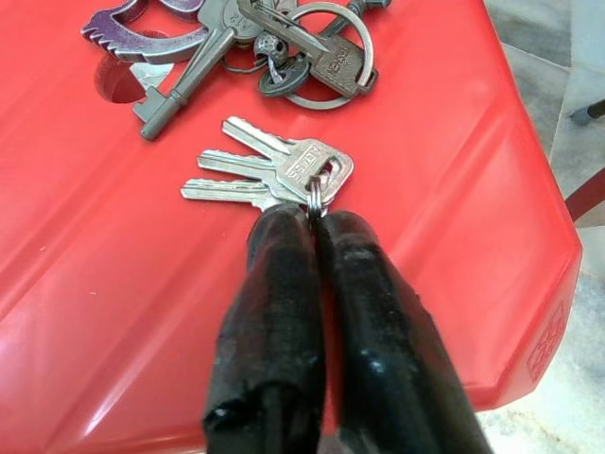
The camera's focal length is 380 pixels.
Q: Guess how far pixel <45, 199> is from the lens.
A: 12 centimeters.
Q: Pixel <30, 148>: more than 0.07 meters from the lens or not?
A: Yes.
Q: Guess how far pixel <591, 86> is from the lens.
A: 60 centimeters.
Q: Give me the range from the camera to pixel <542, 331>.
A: 10 centimeters.
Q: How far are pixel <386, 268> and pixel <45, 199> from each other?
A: 12 centimeters.
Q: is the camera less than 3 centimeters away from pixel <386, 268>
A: No.
